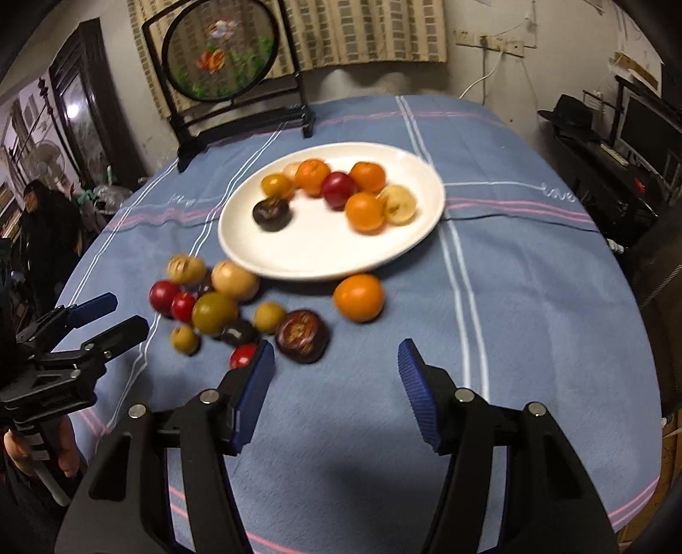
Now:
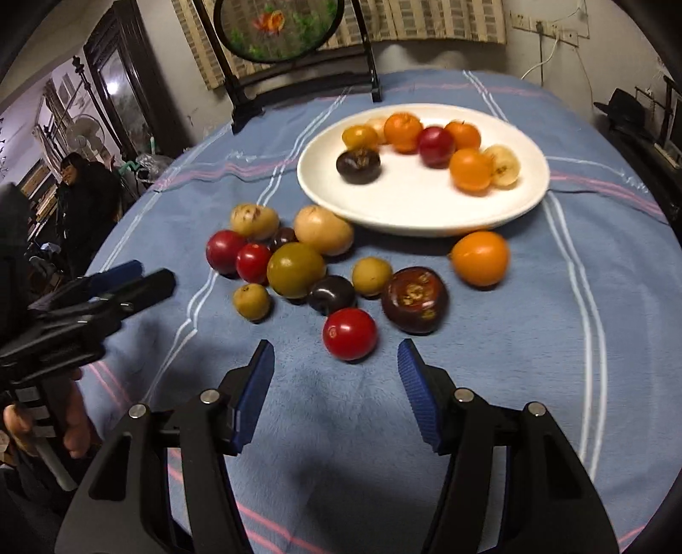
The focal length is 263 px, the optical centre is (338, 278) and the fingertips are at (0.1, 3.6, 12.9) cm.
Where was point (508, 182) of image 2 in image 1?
[403, 218]
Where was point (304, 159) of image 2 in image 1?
[226, 211]
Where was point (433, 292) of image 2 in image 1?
[311, 330]
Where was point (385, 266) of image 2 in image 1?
[278, 309]
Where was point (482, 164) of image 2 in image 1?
[375, 206]
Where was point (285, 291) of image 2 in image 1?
[206, 331]
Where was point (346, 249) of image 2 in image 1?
[253, 294]
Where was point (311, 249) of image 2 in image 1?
[224, 297]
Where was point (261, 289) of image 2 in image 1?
[190, 330]
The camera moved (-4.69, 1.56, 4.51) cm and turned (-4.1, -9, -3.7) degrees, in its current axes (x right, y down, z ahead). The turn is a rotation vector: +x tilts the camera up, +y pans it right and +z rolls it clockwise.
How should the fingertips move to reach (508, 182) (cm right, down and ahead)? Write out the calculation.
Same point in image 1: (403, 218)
Lens distortion: too large to triangulate
Depth ≈ 18.9 cm
Right of the camera ≈ 15.4 cm
Down from the camera ≈ -8.7 cm
Offset = (right, down, depth) - fingertips = (15.4, -8.7, 18.9) - (0.1, 3.6, 12.9) = (15.3, -12.3, 6.0) cm
Would closing now pinch that exact spot? no
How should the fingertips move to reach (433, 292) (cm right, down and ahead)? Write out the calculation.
Same point in image 1: (311, 330)
Lens distortion: small
Corrected for the turn = (311, 330) rotated by (4.1, 9, 3.7) degrees = (350, 310)
Parallax in x = 350 - 433 = -83 px
Pixels from centre = 350 - 338 = 12 px
Depth = (focal length × move right - pixels from centre × move ahead) / parallax = (263 × (-4.69) - 12 × 4.51) / (-83) = (-1233.47 - 54.12) / (-83) = -1287.59 / (-83) = 15.5 cm
Right of the camera ≈ 5.9 cm
Down from the camera ≈ 0.9 cm
Offset = (right, down, depth) - fingertips = (5.9, 0.9, 15.5) - (0.1, 3.6, 12.9) = (5.8, -2.7, 2.6) cm
Would closing now pinch that exact spot? no
